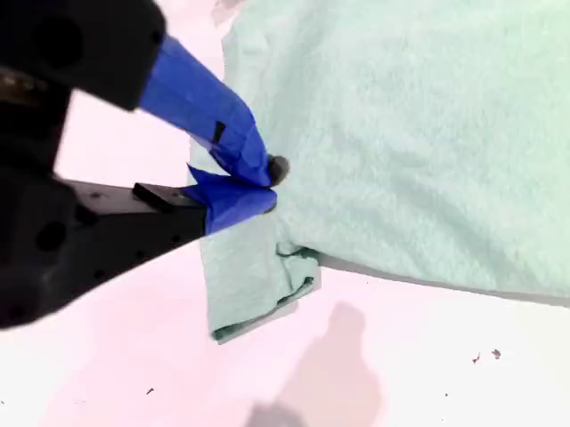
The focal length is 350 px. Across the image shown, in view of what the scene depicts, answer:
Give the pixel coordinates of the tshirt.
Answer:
(427, 133)

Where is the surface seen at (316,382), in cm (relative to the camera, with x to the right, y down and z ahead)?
(1.2, 6.7, 14.2)

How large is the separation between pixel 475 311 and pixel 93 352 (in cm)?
22.8

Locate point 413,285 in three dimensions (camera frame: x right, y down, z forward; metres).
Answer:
(0.048, 0.025, 0.133)

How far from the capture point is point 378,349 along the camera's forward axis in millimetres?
133

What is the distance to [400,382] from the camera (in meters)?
0.125

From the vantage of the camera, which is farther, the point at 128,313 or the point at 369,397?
the point at 128,313

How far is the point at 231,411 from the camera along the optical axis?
15.9cm

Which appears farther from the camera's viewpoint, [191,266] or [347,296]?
[191,266]

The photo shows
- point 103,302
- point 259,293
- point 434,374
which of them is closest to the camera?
point 434,374

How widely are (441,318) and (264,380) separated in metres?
0.080

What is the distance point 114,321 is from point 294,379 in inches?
5.49

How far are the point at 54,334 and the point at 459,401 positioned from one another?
0.891 ft

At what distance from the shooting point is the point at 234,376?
0.164 metres

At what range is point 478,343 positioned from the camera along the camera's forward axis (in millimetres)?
116

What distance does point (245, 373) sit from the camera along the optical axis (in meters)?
0.161

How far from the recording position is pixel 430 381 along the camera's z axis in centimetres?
12.0

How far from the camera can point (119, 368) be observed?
0.691ft
